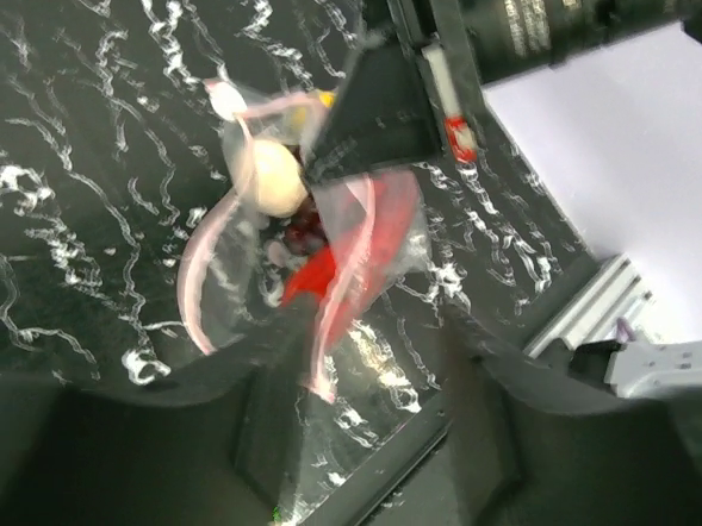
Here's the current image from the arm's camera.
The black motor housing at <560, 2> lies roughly 13.8 cm from the fingertips.
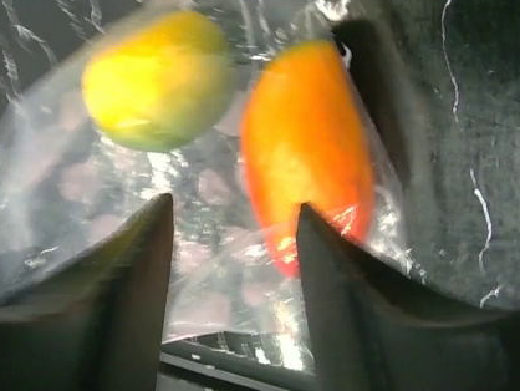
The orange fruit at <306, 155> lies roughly 6.1 cm from the fingertips.
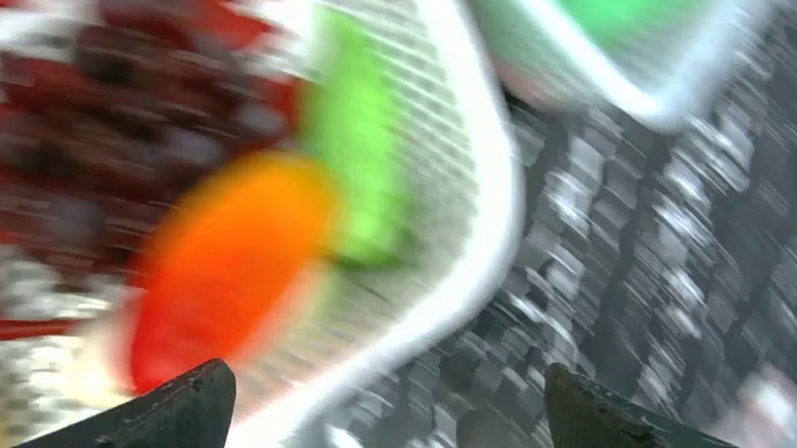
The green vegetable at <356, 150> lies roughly 12.6 cm from the fingertips.
